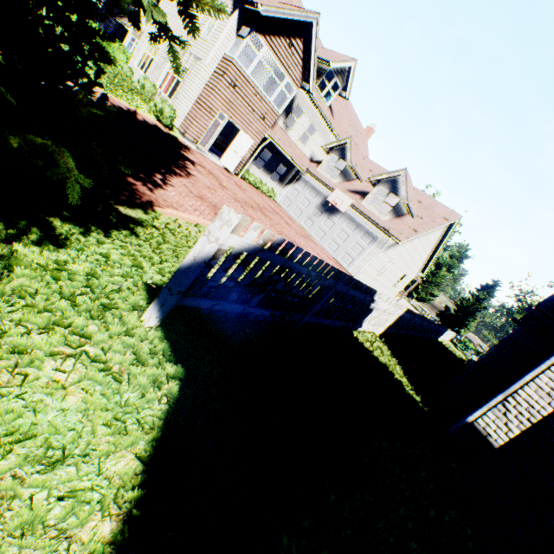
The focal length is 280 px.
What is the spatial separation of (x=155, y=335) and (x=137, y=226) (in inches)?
144

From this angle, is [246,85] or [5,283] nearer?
[5,283]

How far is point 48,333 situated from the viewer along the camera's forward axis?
210 cm

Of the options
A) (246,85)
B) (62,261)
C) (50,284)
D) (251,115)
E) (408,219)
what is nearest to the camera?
(50,284)

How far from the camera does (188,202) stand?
26.7 ft

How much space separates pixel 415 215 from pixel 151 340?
66.0 feet

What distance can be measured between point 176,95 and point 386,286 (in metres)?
19.6

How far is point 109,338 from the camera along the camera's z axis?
2.29m

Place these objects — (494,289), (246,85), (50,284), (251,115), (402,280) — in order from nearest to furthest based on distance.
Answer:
(50,284) → (246,85) → (251,115) → (402,280) → (494,289)

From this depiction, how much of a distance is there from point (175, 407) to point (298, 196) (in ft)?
69.3

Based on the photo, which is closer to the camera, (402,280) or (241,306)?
(241,306)

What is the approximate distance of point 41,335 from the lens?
2109 mm

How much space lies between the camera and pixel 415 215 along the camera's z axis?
1892 centimetres

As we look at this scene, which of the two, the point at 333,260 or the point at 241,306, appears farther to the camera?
the point at 333,260

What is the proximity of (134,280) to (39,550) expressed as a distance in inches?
92.8

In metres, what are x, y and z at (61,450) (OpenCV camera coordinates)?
(-1.31, 1.05, 1.68)

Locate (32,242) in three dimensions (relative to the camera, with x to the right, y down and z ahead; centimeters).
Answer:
(-275, -38, 311)

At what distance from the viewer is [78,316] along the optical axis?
2.45m

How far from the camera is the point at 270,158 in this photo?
2025 cm

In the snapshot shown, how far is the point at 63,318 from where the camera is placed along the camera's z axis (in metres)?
2.26

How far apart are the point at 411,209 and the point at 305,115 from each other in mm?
9784

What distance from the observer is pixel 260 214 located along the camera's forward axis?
1340 centimetres

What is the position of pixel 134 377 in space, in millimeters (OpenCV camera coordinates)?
(-1155, 818, 2246)
